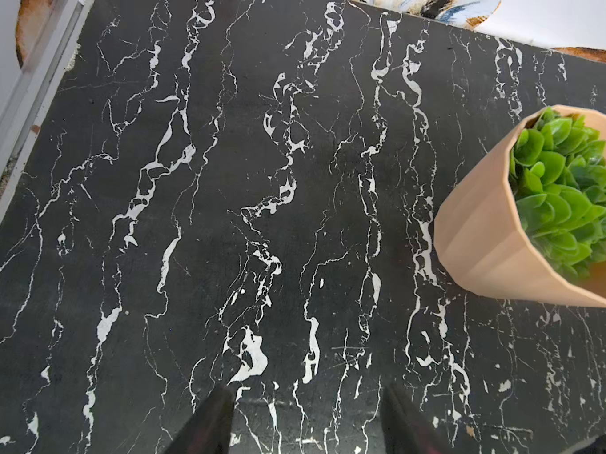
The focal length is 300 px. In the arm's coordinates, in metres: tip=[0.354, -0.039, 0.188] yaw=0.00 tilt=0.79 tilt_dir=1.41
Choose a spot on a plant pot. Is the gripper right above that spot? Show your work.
Plant pot: at (489, 257)
Going straight down, the gripper lands at: (279, 358)
Offset right in the image ≈ 0.147 m
Offset up in the image ≈ 0.067 m
Image right, in the arm's axes = (cos(yaw), sin(yaw)) = (cos(0.00), sin(0.00)) = (1.000, 0.000)
Image up, in the arm's axes = (-sin(yaw), cos(yaw)) = (0.000, 1.000)
Move = offset right * image right + offset up * image up = 0.147 * (1.000, 0.000) + 0.067 * (0.000, 1.000) = (0.147, 0.067) m
Target = tip + move = (0.354, -0.039) + (0.147, 0.067) = (0.501, 0.028) m
Length of the move = sqrt(0.147^2 + 0.067^2) = 0.162 m
Lined up (within 0.02 m)? 0.162 >= 0.02, so no
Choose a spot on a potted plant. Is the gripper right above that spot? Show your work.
Potted plant: at (599, 252)
Going straight down, the gripper lands at: (279, 358)
Offset right in the image ≈ 0.216 m
Offset up in the image ≈ 0.067 m
Image right, in the arm's axes = (cos(yaw), sin(yaw)) = (cos(0.00), sin(0.00)) = (1.000, 0.000)
Image up, in the arm's axes = (-sin(yaw), cos(yaw)) = (0.000, 1.000)
Move = offset right * image right + offset up * image up = 0.216 * (1.000, 0.000) + 0.067 * (0.000, 1.000) = (0.216, 0.067) m
Target = tip + move = (0.354, -0.039) + (0.216, 0.067) = (0.570, 0.028) m
Length of the move = sqrt(0.216^2 + 0.067^2) = 0.226 m
Lined up (within 0.02 m)? 0.226 >= 0.02, so no
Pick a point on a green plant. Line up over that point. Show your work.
Green plant: at (563, 184)
Going straight down, the gripper lands at: (279, 358)
Offset right in the image ≈ 0.173 m
Offset up in the image ≈ 0.103 m
Image right, in the arm's axes = (cos(yaw), sin(yaw)) = (cos(0.00), sin(0.00)) = (1.000, 0.000)
Image up, in the arm's axes = (-sin(yaw), cos(yaw)) = (0.000, 1.000)
Move = offset right * image right + offset up * image up = 0.173 * (1.000, 0.000) + 0.103 * (0.000, 1.000) = (0.173, 0.103) m
Target = tip + move = (0.354, -0.039) + (0.173, 0.103) = (0.527, 0.064) m
Length of the move = sqrt(0.173^2 + 0.103^2) = 0.201 m
Lined up before moving (within 0.02 m)? 0.201 >= 0.02, so no
